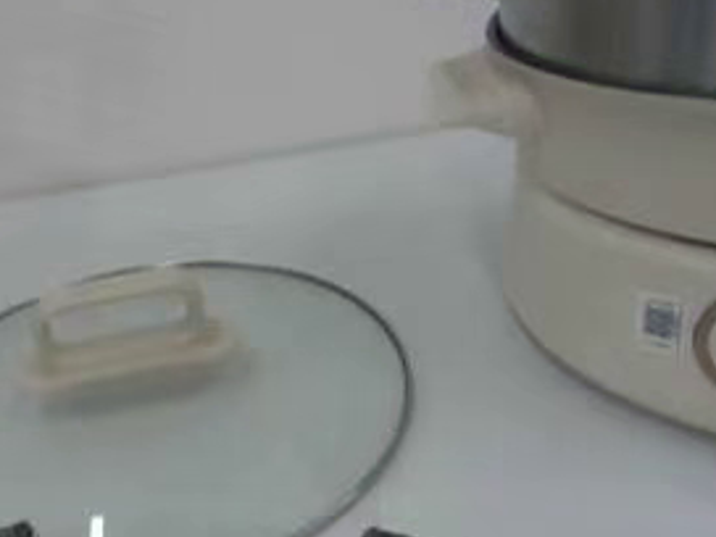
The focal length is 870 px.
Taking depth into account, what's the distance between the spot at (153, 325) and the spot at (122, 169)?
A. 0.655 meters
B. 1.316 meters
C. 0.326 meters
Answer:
C
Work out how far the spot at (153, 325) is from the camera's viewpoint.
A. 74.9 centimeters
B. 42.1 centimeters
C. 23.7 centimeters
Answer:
B
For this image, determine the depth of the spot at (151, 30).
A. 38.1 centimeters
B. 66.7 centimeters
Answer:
B
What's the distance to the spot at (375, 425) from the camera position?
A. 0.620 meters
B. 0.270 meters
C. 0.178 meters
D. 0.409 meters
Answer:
D
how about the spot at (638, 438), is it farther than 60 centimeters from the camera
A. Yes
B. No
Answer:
B
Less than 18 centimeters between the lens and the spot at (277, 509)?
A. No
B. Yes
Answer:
A
